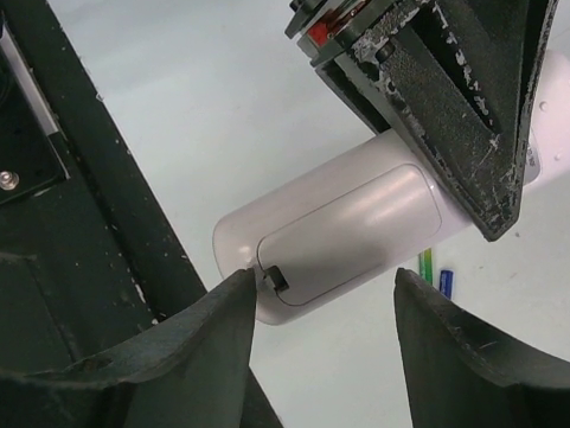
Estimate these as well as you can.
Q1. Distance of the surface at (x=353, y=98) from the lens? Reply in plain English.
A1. The surface at (x=353, y=98) sits about 16 cm away.

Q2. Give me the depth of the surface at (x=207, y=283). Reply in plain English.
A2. 36 cm from the camera.

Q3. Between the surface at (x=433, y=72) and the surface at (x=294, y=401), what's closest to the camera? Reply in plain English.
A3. That would be the surface at (x=433, y=72).

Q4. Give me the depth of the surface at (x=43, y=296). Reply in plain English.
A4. 35 cm.

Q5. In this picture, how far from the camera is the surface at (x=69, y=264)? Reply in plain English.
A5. Depth: 35 cm.

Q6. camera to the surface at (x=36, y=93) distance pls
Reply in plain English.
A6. Estimated at 40 cm.

